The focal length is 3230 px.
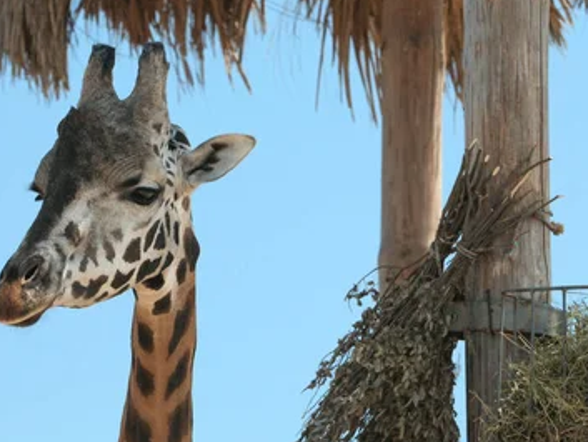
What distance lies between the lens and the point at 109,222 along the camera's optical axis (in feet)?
32.7

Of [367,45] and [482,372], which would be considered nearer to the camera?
[482,372]

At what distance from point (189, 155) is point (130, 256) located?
81 cm

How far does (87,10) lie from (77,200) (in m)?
6.12

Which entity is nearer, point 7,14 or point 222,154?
point 222,154

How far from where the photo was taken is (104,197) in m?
10.00

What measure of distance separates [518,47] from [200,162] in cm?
129

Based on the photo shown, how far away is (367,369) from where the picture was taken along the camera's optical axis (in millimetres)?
10944

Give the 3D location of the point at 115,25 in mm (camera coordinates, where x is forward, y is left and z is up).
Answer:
(15971, 881, 963)

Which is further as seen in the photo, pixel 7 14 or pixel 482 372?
pixel 7 14

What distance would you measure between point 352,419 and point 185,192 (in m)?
0.95

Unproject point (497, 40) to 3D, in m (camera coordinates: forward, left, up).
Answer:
(11.42, -0.72, 0.63)

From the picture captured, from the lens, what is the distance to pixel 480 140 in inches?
445

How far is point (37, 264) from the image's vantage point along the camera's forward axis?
9.21 meters

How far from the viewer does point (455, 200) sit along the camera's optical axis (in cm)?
1126

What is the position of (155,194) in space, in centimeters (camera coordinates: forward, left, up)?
(1039, 44, 9)

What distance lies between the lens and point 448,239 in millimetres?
11177

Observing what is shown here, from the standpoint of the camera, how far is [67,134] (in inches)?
398

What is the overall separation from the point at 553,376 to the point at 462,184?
111 centimetres

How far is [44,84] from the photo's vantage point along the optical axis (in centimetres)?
1571

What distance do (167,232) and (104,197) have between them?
0.62 m
